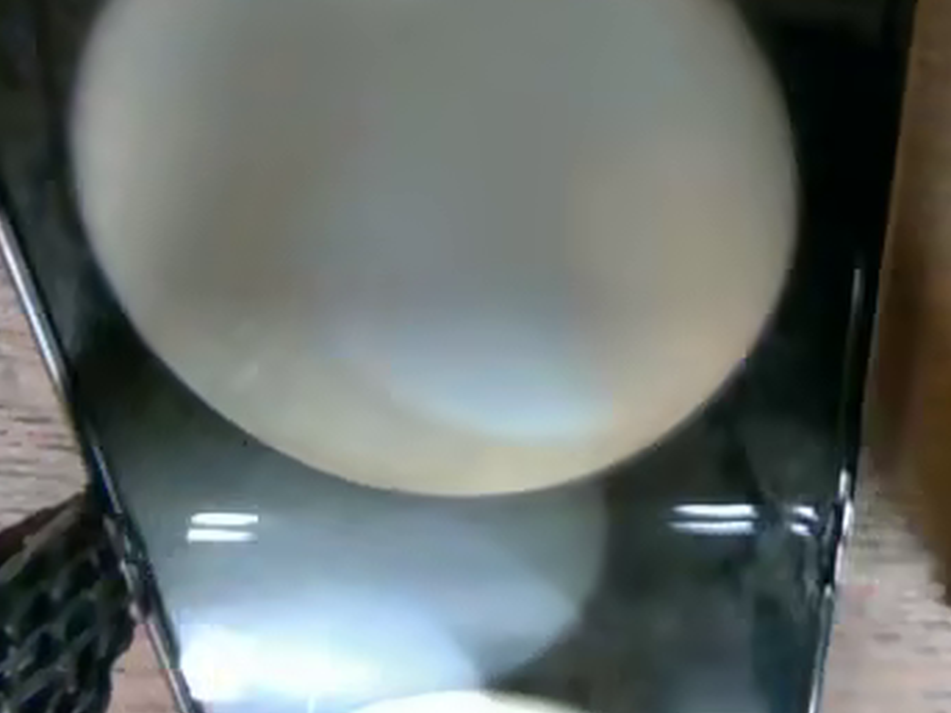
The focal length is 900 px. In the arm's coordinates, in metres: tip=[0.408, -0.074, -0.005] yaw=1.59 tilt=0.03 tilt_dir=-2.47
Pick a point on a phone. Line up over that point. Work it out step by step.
Phone: pixel (483, 292)
Going straight down, the gripper lands at: (562, 556)
Gap right in the image ≈ -0.006 m
Gap up in the image ≈ 0.033 m
Image right, in the arm's axes = (cos(yaw), sin(yaw)) = (cos(1.59), sin(1.59)) = (-0.019, 1.000)
Image up, in the arm's axes = (-sin(yaw), cos(yaw)) = (-1.000, -0.019)
Move = gap right × image right + gap up × image up = -0.006 × (-0.019, 1.000) + 0.033 × (-1.000, -0.019) = (-0.033, -0.007) m
Goal = tip + move = (0.408, -0.074) + (-0.033, -0.007) = (0.375, -0.081) m
Distance to move = √((-0.033)² + (-0.007)²) = 0.034 m
Lined up before moving (within 0.02 m)? 0.034 ≥ 0.02, so no
